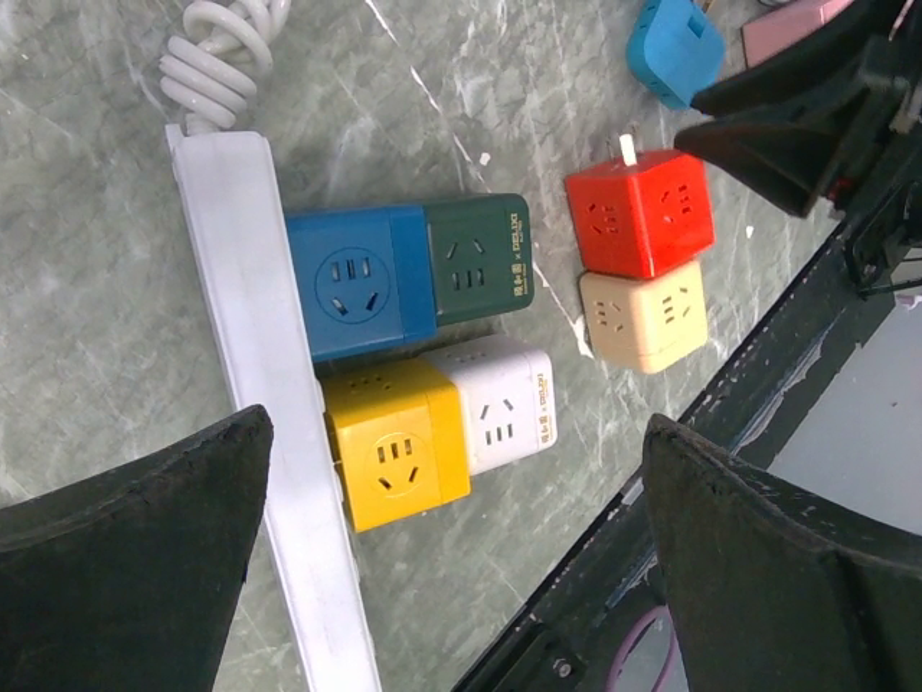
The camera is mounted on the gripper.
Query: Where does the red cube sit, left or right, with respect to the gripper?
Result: Right
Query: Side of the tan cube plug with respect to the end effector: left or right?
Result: Right
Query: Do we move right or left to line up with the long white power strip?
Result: Left
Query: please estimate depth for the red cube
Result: 13.2 inches
